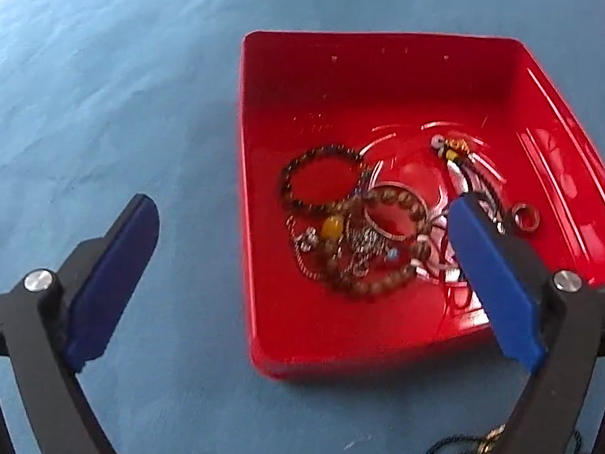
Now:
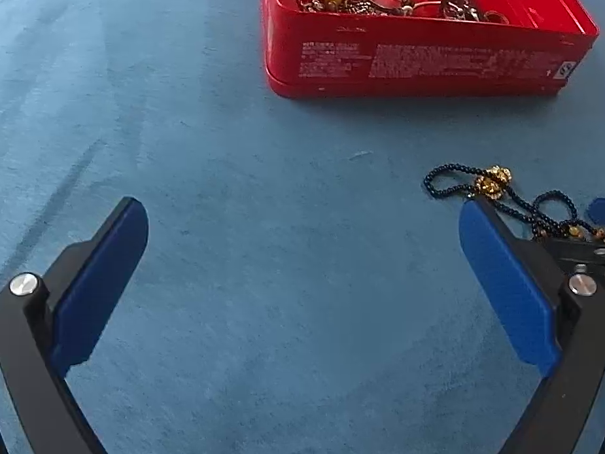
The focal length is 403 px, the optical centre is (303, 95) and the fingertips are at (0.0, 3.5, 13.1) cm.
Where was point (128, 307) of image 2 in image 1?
out of view
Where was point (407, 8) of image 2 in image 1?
[422, 239]
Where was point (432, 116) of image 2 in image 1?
[440, 380]
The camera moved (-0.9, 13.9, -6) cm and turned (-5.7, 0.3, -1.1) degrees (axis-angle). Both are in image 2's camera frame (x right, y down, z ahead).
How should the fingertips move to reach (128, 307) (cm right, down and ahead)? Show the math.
Same point in image 1: out of view, so can't triangulate
Estimated depth ≈ 16.5 cm
Right of the camera ≈ -8.6 cm
Down from the camera ≈ 10.4 cm
Offset = (right, down, depth) - fingertips = (-8.6, 10.4, 16.5) - (0.0, 3.5, 13.1) = (-8.6, 6.9, 3.4) cm
Between the fingers? no
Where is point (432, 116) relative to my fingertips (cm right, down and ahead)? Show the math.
Same point in image 1: (440, 380)
Lens distortion: too large to triangulate
Estimated depth ≈ 26.4 cm
Right of the camera ≈ 8.8 cm
Down from the camera ≈ 1.4 cm
Offset = (right, down, depth) - fingertips = (8.8, 1.4, 26.4) - (0.0, 3.5, 13.1) = (8.8, -2.1, 13.3) cm
Between the fingers? no
